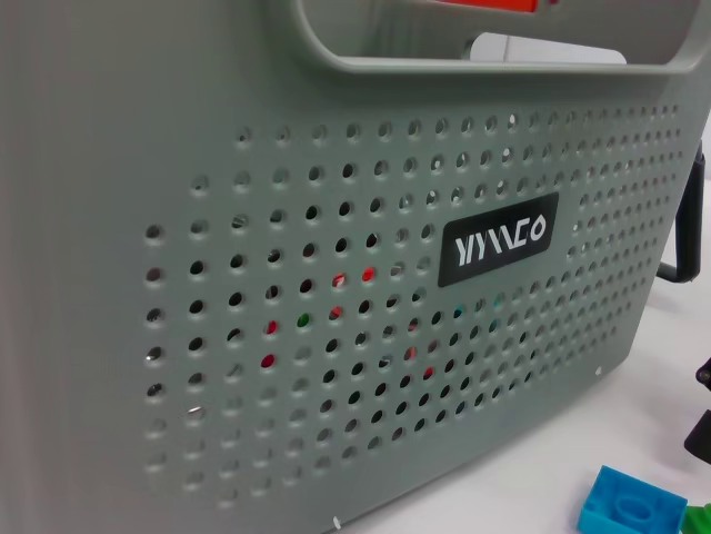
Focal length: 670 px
**Question:** how far is it the spot at pixel (170,186) to the spot at pixel (532,21)
A) 12.7 inches
B) 6.5 inches
**Answer:** A)

**Question:** camera to the spot at pixel (128,346) distance pls
A) 9.0 inches
B) 13.4 inches
C) 6.1 inches
D) 19.9 inches
**Answer:** C)

**Question:** What is the distance between the camera and the spot at pixel (186,114)?
A) 5.6 inches
B) 3.5 inches
C) 2.2 inches
**Answer:** A)

**Question:** Between the spot at pixel (370,197) and the spot at pixel (580,144), which is nearer the lens?
A) the spot at pixel (580,144)
B) the spot at pixel (370,197)
**Answer:** B)

**Question:** What distance is the spot at pixel (170,186) from the camera at?
A) 12.2 inches
B) 2.7 inches
C) 25.9 inches
D) 5.7 inches
**Answer:** D)

**Question:** Which of the spot at pixel (532,21) or the spot at pixel (452,315) is the shorter distance from the camera?
A) the spot at pixel (452,315)
B) the spot at pixel (532,21)
**Answer:** A)

